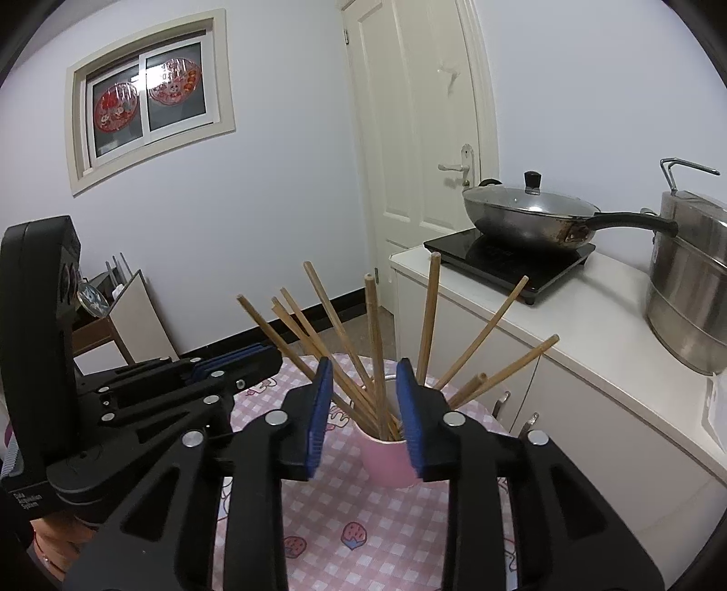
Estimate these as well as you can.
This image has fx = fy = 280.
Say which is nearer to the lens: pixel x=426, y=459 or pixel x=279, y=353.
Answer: pixel x=426, y=459
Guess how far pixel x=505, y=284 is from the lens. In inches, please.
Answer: 16.2
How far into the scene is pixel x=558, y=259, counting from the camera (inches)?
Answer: 17.3
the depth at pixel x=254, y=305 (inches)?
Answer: 62.5
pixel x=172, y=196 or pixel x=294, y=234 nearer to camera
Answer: pixel x=172, y=196
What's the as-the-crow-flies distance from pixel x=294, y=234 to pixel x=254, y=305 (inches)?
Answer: 18.8
